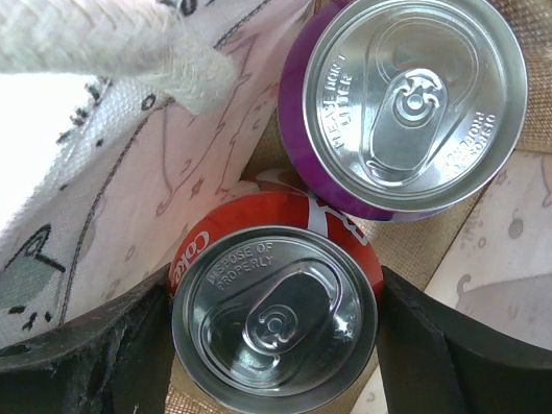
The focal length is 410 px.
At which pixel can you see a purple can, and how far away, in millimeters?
(407,94), 93 millimeters

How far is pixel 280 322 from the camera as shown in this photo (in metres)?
0.105

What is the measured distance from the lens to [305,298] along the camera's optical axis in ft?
0.341

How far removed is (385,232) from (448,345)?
141 millimetres

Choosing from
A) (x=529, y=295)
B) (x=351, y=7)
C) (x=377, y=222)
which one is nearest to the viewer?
(x=351, y=7)

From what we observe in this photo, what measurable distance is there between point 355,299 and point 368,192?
29mm

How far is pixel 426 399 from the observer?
0.282 feet

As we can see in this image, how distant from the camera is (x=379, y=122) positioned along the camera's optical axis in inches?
3.72

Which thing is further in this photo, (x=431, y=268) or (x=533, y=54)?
(x=431, y=268)

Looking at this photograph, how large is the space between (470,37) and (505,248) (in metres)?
0.118

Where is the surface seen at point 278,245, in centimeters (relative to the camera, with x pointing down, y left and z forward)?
(1.0, -0.1, 10.3)

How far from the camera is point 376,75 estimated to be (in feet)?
0.303

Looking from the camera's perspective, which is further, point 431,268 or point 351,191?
point 431,268

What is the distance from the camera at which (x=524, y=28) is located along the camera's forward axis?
88 millimetres

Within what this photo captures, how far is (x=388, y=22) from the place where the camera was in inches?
3.52

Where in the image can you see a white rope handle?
[84,42]

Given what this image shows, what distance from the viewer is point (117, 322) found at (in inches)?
3.52

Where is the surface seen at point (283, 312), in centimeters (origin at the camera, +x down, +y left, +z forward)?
(2.7, -0.2, 10.5)
